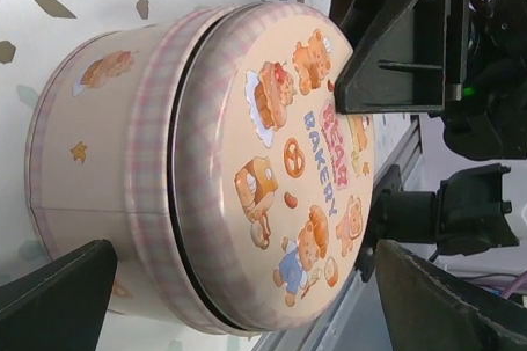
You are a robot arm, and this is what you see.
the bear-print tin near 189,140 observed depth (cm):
13.6
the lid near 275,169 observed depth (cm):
16.1
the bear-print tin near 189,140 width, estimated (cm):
11.2
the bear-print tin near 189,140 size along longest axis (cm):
16.0
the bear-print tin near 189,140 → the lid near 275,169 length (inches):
1.5
